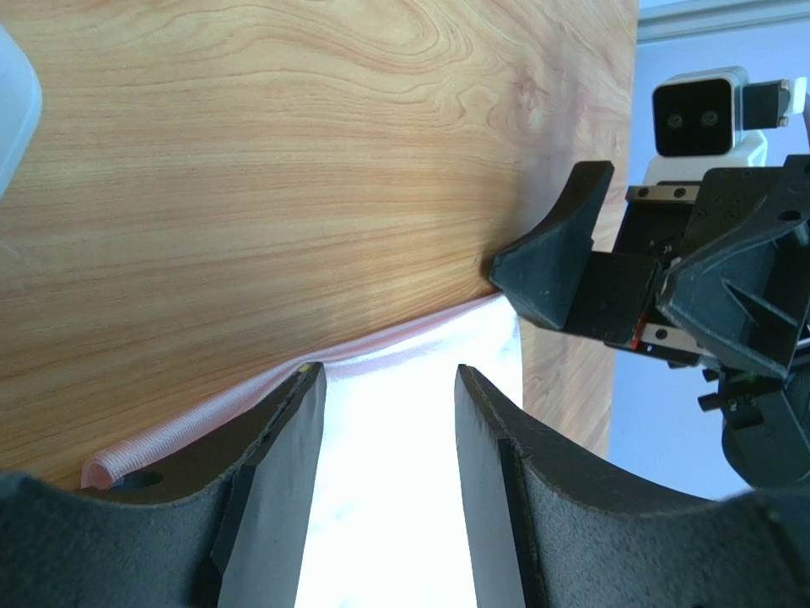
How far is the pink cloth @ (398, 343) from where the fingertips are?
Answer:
I'd put it at 0.044 m.
